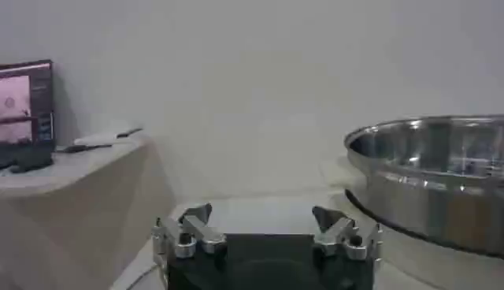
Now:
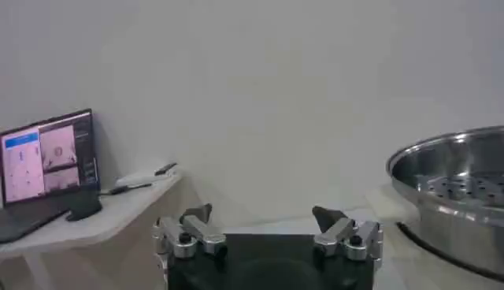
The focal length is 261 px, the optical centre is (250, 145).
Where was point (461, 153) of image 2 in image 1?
[413, 139]
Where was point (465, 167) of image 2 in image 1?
[415, 153]
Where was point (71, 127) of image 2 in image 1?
[26, 77]
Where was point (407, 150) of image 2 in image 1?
[366, 130]
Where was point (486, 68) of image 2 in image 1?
[448, 69]
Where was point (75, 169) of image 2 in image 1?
[29, 123]
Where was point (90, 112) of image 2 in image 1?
[49, 63]
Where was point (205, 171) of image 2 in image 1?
[171, 140]
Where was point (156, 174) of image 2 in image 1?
[118, 137]
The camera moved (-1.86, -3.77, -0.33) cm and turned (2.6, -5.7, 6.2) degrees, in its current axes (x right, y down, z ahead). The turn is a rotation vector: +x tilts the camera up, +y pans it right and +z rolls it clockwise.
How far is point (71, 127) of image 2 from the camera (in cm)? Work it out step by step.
Match in image 1: (26, 77)
Lens distortion: small
Corrected for the turn = (26, 77) rotated by (-2.6, 5.7, -6.2) degrees = (64, 115)
Parallax in y = 115 - 127 = -12 px
Pixels from centre = 115 - 145 = -30 px
Depth = (focal length × move down - pixels from centre × move ahead) / parallax = (261 × (-3.77) - (-30) × (-0.33)) / (-12) = (-983.97 - 9.9) / (-12) = -993.87 / (-12) = 82.8 cm
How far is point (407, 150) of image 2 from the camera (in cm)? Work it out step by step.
Match in image 1: (366, 130)
Lens distortion: small
Corrected for the turn = (366, 130) rotated by (-2.6, 5.7, -6.2) degrees = (396, 127)
Parallax in y = 127 - 150 = -23 px
Pixels from centre = 127 - 145 = -18 px
Depth = (focal length × move down - pixels from centre × move ahead) / parallax = (261 × (-3.77) - (-18) × (-0.33)) / (-23) = (-983.97 - 5.94) / (-23) = -989.91 / (-23) = 43.0 cm
